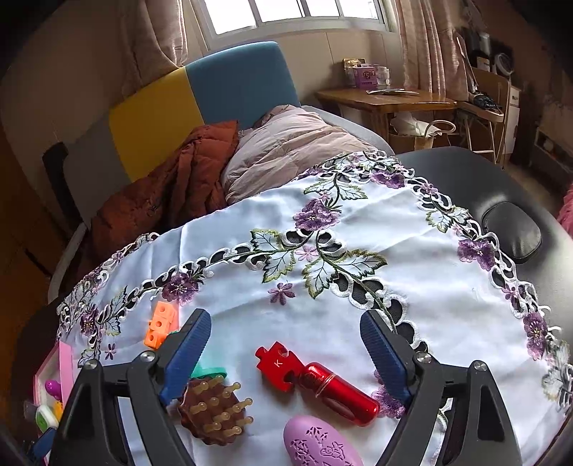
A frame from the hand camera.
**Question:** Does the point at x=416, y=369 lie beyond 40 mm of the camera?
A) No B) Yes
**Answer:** B)

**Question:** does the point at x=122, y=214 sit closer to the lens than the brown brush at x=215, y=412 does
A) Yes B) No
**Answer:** B)

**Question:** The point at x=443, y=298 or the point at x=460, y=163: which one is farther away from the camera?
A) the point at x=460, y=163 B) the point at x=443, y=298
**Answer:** A)

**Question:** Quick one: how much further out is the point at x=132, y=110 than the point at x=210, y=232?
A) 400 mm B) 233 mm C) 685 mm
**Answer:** B)

